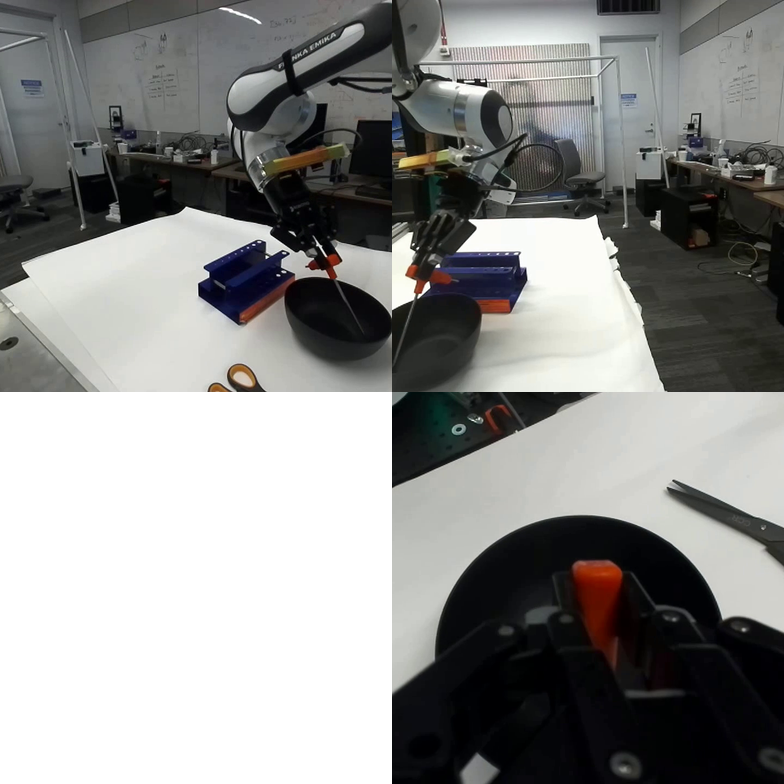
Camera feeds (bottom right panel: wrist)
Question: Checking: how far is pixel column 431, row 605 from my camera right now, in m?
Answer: Roughly 0.346m from the viewpoint.

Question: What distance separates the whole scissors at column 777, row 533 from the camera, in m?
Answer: It's 0.345m away.

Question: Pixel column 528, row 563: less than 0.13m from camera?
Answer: No.

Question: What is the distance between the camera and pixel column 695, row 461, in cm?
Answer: Around 39.2cm.

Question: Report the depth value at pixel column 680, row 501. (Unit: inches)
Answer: Roughly 14.7in.

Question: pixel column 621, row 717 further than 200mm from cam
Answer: No.

